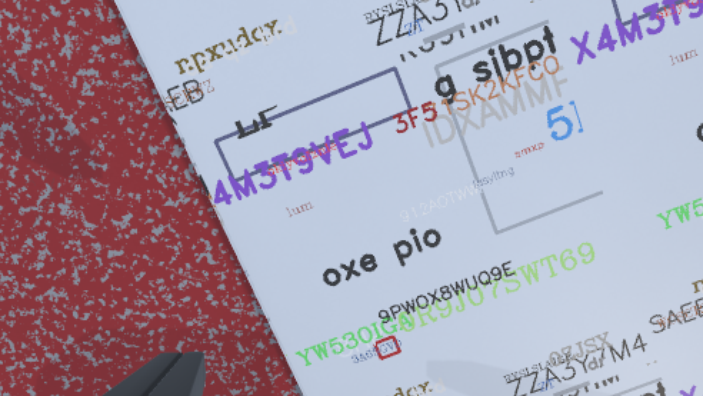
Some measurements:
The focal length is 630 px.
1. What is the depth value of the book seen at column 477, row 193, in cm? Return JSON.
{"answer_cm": 14.4}
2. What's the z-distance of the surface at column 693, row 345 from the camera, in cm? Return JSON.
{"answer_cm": 15.0}
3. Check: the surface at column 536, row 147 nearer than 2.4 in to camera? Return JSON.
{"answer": false}
